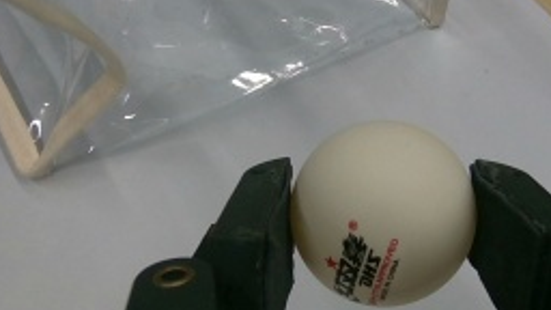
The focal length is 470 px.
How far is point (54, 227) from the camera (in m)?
0.198
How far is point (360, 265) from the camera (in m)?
0.074
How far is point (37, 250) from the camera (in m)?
0.192
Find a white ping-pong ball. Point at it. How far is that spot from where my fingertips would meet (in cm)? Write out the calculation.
Where the fingertips would meet: at (380, 196), depth ≈ 11.2 cm
White ping-pong ball: at (384, 216), depth ≈ 7.3 cm
Ahead = object depth − fingertip depth = 7.3 − 11.2 = -3.9 cm
Right of the fingertips ≈ -0.3 cm
Down from the fingertips ≈ 0.1 cm
Straight-line distance = √(ahead² + right² + down²) = √((-3.9)² + (-0.3)² + 0.1²) = 3.9 cm
